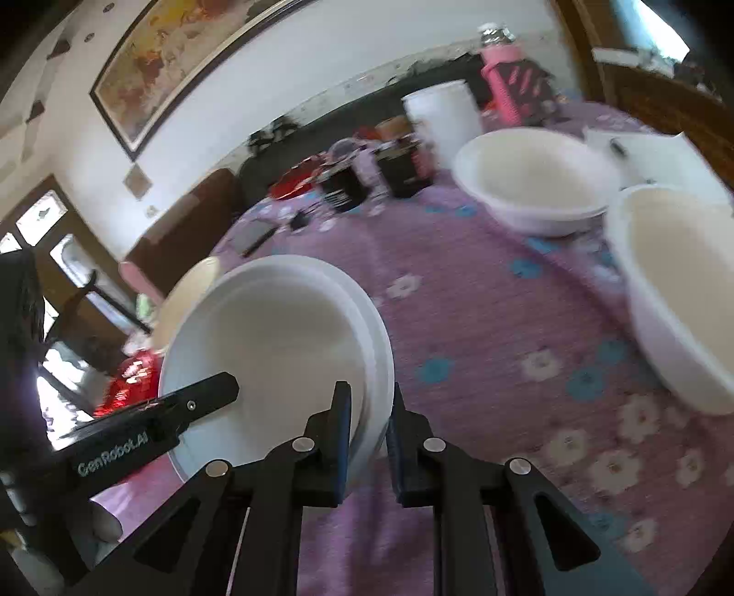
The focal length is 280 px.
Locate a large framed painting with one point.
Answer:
[183,49]

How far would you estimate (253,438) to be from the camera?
0.462 ft

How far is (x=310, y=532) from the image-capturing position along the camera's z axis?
116mm

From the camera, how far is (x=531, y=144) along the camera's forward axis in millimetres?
181

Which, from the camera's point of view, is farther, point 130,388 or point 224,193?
point 224,193

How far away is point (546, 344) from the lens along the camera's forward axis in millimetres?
128

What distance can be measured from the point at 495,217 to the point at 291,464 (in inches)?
8.61

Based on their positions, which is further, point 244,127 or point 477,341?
point 244,127

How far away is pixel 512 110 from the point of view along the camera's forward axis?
30.9 cm

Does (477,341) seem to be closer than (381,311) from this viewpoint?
Yes

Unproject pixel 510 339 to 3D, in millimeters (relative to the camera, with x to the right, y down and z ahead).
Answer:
(82, 13, 141)

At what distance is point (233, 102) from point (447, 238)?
1.854 m

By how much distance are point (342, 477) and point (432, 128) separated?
0.341 m

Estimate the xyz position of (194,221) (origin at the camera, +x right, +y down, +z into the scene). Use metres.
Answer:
(-0.940, -0.528, 1.312)

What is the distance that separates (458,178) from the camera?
0.174 metres

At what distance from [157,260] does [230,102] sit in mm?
1092

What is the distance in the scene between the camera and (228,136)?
4.689 ft

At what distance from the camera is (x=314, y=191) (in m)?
0.478
